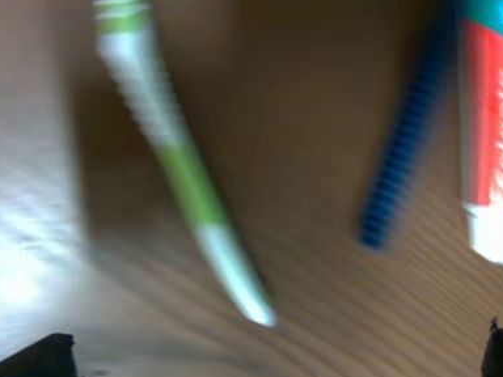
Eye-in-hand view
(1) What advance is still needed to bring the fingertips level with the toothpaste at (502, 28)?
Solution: 10.6 centimetres.
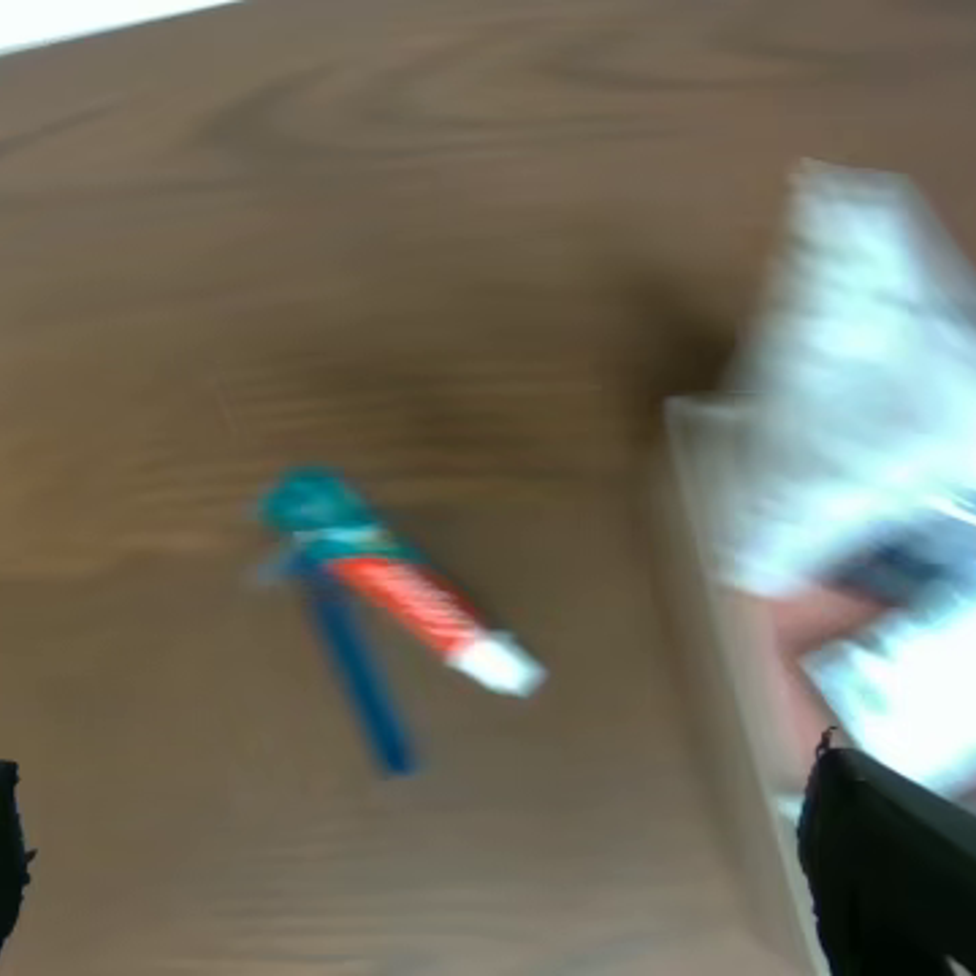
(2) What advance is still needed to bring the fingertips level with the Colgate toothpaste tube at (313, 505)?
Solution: 30.3 centimetres.
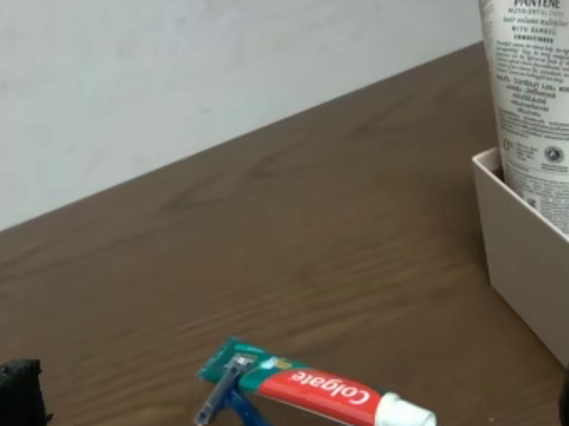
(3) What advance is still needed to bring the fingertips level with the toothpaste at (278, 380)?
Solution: 14.8 centimetres.
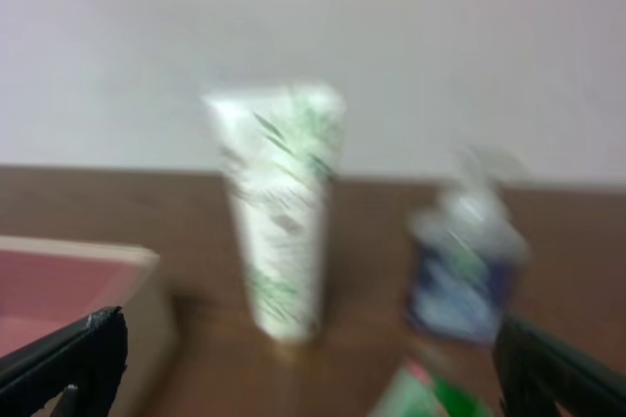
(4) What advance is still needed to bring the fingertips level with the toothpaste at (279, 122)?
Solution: 15.9 centimetres.
